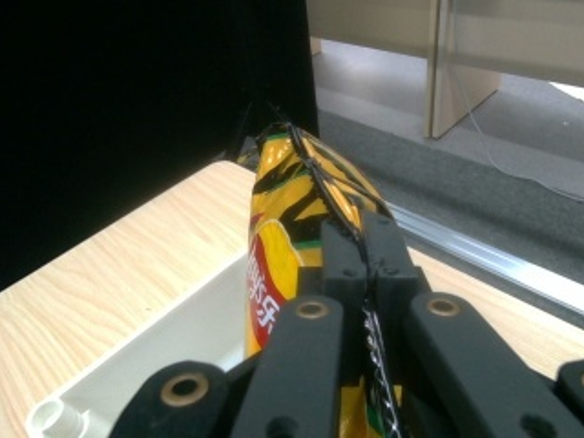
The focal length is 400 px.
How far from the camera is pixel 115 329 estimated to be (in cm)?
37.1

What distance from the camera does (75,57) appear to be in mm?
1036

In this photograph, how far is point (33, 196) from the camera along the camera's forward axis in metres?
1.12

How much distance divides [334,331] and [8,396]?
385mm

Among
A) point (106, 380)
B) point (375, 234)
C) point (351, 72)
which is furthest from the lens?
point (351, 72)

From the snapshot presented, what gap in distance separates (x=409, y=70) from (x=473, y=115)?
23.34 inches

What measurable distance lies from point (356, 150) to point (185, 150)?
2.346ft

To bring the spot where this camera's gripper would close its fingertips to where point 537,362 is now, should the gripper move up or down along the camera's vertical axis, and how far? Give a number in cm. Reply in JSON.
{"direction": "down", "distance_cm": 10.0}

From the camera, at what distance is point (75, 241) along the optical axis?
1.26 meters

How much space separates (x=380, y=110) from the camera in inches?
74.84

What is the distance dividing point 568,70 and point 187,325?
138.7cm

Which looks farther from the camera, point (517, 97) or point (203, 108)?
point (517, 97)

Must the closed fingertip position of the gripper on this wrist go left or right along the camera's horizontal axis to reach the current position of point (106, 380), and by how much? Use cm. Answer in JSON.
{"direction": "left", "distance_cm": 13.3}

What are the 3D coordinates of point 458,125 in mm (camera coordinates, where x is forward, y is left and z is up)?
(1711, -742, 418)

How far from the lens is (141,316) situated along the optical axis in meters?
0.38

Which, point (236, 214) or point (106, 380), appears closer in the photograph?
point (106, 380)

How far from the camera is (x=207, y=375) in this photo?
0.06 metres

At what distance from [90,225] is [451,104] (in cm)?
142.9

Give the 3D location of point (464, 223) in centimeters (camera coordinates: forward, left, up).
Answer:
(128.4, -57.5, -1.5)

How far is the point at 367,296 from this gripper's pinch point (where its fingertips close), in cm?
3.1

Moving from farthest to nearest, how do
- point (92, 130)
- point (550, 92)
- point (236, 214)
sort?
point (550, 92) > point (92, 130) > point (236, 214)

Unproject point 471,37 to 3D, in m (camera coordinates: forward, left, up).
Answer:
(1.313, -0.616, 0.623)

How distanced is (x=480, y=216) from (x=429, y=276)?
1.08m

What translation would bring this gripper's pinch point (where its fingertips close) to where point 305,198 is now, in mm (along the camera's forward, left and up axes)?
(17, 12, 13)

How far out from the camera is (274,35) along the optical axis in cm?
119.1

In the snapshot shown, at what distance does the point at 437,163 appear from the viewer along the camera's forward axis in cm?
153.3

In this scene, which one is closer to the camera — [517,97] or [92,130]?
[92,130]
